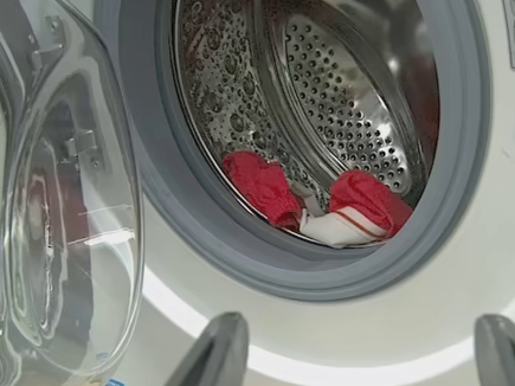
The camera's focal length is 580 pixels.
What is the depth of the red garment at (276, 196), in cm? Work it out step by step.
Real span ≈ 9.3 cm
Edges: (233, 153), (300, 220)
Span in pixels = √((300 − 233)² + (220 − 153)²) = 95 px
Distance = focal length × real span / span in pixels = 580 × 9.3 / 95 = 56.8 cm
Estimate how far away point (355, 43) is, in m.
0.729
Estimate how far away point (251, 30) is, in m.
0.730
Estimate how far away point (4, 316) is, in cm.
25.5
